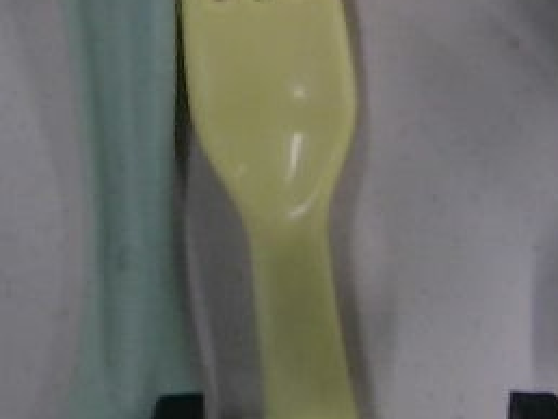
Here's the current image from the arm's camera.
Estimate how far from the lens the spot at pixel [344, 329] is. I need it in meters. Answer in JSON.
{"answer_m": 0.173}
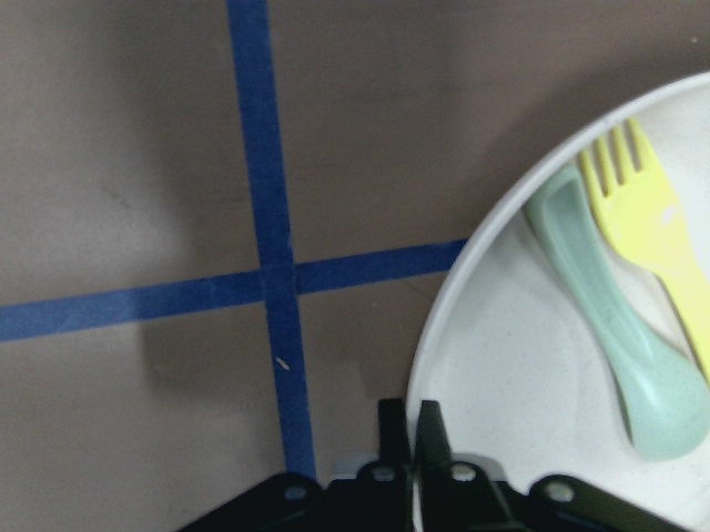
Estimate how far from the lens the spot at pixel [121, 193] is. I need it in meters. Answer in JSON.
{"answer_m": 0.148}
